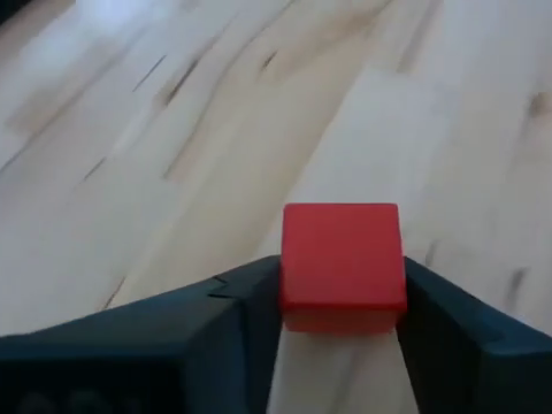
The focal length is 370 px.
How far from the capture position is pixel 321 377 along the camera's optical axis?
0.107 m

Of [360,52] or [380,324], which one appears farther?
[360,52]

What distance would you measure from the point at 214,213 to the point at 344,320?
0.069 m

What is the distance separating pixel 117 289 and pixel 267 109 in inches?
3.70

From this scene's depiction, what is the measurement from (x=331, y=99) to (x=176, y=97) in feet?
0.244

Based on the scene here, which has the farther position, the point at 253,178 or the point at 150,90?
the point at 150,90

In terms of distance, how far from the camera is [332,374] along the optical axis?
107 mm

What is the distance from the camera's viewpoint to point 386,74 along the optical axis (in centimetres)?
16.2

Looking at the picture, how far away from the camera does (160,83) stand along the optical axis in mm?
188

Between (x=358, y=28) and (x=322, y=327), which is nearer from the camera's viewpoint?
(x=322, y=327)

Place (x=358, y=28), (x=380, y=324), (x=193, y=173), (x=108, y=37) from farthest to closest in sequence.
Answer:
(x=108, y=37)
(x=358, y=28)
(x=193, y=173)
(x=380, y=324)

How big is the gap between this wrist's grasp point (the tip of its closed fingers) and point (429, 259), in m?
0.034

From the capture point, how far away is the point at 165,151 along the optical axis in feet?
0.540

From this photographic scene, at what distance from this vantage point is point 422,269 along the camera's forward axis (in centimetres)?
9.2

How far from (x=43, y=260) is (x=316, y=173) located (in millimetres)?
111

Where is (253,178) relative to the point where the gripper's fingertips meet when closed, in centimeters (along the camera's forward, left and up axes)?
(4.0, 2.6, 3.1)

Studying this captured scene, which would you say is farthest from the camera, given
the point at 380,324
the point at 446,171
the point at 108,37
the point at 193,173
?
the point at 108,37

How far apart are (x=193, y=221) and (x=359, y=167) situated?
0.066 metres

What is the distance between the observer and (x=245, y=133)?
0.527 feet

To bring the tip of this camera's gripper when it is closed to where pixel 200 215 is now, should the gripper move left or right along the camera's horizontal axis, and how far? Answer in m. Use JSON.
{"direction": "left", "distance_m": 0.046}

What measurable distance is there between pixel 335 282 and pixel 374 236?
0.053 feet

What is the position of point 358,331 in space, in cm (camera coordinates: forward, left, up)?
(10.3, -2.3, -3.5)

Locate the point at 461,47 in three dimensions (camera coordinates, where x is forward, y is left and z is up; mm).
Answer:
(161, -83, 71)

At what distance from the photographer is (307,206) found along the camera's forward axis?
0.103 m

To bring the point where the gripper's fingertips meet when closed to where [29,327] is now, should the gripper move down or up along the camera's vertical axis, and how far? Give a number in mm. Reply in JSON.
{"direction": "down", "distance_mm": 22}

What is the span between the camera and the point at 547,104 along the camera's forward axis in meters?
0.138

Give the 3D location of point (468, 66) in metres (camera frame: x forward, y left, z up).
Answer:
(0.156, -0.083, 0.061)
